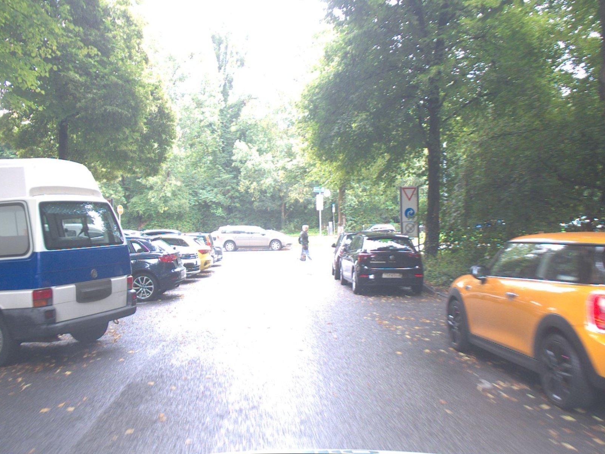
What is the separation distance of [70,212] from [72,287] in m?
0.92

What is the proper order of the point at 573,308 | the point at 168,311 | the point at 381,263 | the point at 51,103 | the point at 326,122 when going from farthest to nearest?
the point at 326,122 → the point at 51,103 → the point at 381,263 → the point at 168,311 → the point at 573,308

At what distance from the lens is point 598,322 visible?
4887mm

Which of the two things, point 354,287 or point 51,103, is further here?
point 51,103

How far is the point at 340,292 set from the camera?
1507 cm

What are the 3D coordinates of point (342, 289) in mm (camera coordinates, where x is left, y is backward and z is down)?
(-1051, -15999, 1556)

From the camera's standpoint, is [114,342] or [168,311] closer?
[114,342]

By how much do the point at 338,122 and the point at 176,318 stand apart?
1404cm

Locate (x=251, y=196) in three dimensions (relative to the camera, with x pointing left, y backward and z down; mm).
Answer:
(6554, -78011, -3727)

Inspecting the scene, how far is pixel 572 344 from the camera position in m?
5.14

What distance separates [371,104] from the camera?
22.1 meters

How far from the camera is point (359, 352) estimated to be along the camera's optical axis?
24.5ft

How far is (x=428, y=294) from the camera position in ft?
47.3

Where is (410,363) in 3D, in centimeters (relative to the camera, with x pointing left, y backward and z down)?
(-120, -682, 145)

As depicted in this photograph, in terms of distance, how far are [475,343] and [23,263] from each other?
535 cm

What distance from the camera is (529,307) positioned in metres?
5.85

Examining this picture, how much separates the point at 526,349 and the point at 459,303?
1.77 metres

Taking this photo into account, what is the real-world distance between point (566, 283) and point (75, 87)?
1790cm

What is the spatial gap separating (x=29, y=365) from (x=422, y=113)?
16143 mm

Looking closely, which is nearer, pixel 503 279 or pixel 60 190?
pixel 503 279

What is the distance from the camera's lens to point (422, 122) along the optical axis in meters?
21.5

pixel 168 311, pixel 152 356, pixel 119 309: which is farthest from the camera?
pixel 168 311

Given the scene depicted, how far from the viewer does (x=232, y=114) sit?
77.8m
